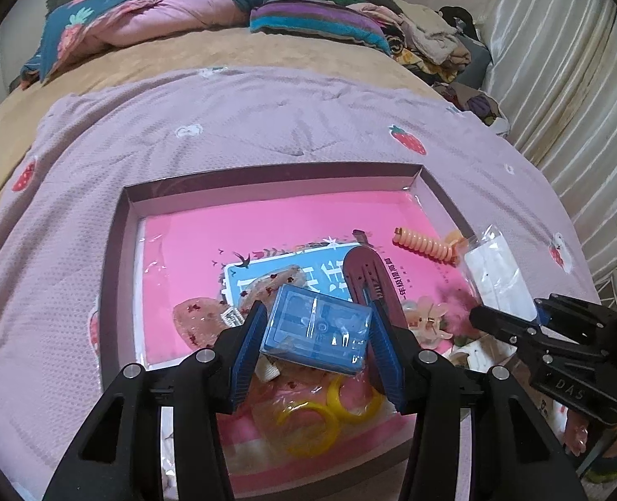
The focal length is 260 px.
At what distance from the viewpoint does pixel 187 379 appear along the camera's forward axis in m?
0.065

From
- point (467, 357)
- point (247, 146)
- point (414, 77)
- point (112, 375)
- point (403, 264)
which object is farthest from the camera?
point (414, 77)

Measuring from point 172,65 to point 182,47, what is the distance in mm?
231

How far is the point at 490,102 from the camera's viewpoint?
1097 mm

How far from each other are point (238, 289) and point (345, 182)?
0.477 ft

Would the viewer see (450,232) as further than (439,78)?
No

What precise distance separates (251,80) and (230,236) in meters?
0.327

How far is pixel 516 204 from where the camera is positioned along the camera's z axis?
33.0 cm

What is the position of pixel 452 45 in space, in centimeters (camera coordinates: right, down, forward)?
(92.9, -133.7, 105.9)

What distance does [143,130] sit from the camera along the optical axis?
0.806 ft

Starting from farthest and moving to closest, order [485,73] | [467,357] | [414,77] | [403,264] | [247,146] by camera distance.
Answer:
[485,73] > [414,77] > [247,146] > [403,264] > [467,357]

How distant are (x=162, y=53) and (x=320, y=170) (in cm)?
71.7

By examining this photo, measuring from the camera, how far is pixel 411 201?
0.274m

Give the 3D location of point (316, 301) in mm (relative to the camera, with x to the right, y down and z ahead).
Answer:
(3, 21, 105)

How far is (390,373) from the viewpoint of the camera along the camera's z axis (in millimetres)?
77

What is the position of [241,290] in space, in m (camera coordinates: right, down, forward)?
(-0.048, 0.028, 0.178)

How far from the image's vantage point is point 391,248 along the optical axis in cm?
22.7

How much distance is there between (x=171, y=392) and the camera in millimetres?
63

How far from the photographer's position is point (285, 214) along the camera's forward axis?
22.4 cm

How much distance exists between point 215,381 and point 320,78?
1.731 feet

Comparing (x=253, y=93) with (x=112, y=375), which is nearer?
(x=112, y=375)

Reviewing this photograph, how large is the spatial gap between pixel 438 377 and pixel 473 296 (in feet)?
0.636

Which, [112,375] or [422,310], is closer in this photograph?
[112,375]
